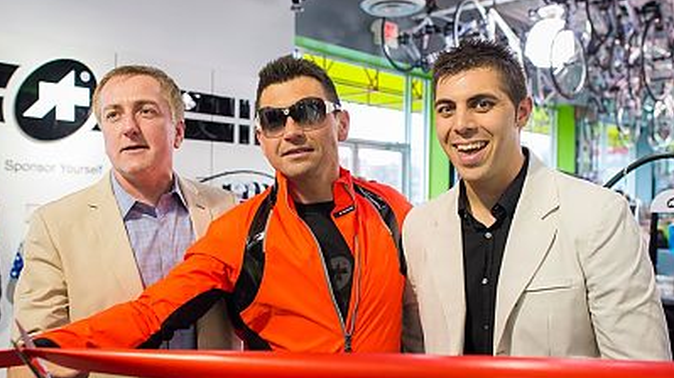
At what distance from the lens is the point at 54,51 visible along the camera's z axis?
552 cm

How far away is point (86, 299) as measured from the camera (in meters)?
1.65

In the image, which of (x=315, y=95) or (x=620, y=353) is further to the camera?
(x=315, y=95)

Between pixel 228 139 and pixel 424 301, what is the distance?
5.60 m

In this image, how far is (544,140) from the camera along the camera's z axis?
16.9 m

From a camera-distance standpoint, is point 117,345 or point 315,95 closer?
point 117,345

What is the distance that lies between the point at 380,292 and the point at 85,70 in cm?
497

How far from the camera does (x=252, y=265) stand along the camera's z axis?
5.31 ft

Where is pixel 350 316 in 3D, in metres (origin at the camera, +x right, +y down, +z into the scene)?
(0.03, 0.32, 1.56)

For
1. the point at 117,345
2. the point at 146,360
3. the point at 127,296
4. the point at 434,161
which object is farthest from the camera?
the point at 434,161

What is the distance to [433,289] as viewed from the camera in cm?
160

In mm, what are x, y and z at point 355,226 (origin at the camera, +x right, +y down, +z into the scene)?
(49, 105, 1700)

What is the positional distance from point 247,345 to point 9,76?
15.0ft

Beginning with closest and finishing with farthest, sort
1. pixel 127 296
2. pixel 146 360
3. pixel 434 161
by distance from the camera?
pixel 146 360 → pixel 127 296 → pixel 434 161

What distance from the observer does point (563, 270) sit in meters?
1.48

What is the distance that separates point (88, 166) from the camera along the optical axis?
227 inches

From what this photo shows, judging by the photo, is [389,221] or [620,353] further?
[389,221]

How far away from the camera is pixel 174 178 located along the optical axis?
1.95m

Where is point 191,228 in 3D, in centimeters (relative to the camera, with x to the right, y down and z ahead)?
(-44, 12, 187)

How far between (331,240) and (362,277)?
5.2 inches

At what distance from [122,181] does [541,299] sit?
47.9 inches

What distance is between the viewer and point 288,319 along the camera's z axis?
5.19 feet

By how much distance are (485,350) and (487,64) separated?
72 cm
